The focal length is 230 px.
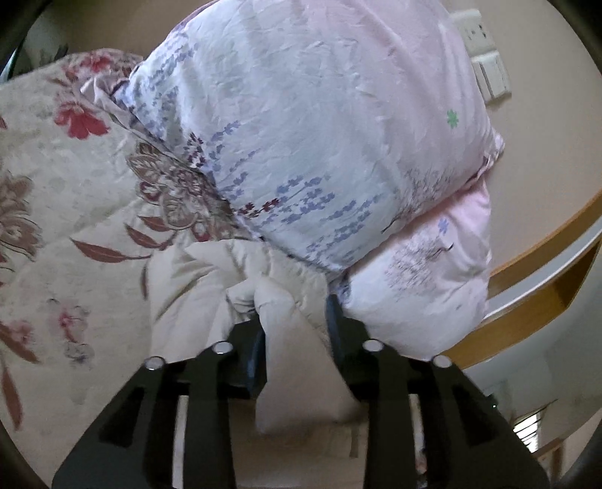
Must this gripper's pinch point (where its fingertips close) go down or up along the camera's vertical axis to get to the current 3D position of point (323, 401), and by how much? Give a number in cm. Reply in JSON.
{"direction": "down", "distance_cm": 2.2}

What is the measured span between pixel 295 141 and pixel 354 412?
8.33 inches

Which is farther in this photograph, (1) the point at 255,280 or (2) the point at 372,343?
(1) the point at 255,280

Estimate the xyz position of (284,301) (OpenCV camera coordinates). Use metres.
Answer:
(-0.007, 0.026, 0.105)

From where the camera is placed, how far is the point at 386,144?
8.40 inches

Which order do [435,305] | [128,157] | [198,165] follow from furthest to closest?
[435,305] → [198,165] → [128,157]

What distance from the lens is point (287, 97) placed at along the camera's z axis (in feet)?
0.587

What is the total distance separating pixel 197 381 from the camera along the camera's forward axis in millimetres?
61

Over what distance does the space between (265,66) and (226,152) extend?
91 millimetres

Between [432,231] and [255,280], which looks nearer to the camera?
[255,280]

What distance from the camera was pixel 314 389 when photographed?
74 mm

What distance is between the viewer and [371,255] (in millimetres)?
343

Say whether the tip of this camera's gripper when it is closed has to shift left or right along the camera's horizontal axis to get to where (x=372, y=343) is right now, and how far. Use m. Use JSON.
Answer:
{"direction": "right", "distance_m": 0.028}

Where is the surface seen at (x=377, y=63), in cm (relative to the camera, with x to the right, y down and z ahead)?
(7.5, -17.5, 16.3)

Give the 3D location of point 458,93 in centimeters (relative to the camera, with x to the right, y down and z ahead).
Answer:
(18.8, -18.0, 18.2)

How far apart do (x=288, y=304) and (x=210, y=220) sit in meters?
0.155

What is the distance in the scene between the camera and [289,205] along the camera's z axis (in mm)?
246

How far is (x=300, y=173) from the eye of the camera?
225 millimetres

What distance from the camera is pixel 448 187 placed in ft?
0.878

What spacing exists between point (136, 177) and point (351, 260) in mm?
278

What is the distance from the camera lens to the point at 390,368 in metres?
0.066

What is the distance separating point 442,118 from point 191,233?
29.6 centimetres

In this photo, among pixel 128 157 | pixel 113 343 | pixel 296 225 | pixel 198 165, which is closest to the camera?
pixel 113 343

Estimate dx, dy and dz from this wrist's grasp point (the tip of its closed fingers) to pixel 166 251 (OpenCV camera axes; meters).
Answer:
(-0.095, -0.030, 0.016)

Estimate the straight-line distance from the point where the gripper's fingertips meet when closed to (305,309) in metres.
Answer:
0.111

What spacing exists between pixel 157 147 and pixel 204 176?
0.064 meters

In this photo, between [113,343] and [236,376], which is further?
[113,343]
